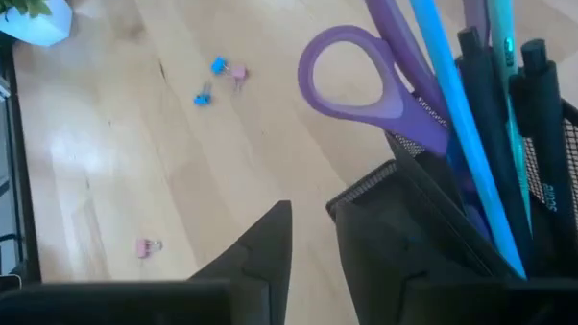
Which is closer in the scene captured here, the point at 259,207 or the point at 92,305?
the point at 92,305

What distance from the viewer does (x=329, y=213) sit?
0.227 m

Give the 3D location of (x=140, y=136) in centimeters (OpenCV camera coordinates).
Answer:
(-15.8, -2.8, 33.2)

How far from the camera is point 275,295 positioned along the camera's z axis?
0.210 feet

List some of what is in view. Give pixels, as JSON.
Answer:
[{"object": "black mesh organizer", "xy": [436, 230]}]

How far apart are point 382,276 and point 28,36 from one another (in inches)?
21.40

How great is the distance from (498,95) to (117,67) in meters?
0.406

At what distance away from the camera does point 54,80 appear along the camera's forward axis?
43.1 centimetres

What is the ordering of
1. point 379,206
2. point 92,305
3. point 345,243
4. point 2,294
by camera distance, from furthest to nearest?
point 2,294 → point 379,206 → point 345,243 → point 92,305

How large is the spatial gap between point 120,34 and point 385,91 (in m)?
0.403

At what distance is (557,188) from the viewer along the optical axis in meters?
0.128

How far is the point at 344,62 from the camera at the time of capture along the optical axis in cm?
26.1

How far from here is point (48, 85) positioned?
432 mm

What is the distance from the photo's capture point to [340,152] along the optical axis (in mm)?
239

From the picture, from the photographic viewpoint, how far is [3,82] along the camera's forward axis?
46.3cm

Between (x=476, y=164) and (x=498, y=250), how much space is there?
4.8 cm

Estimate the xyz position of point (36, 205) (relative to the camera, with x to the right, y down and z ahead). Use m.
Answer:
(-0.298, 0.051, 0.367)
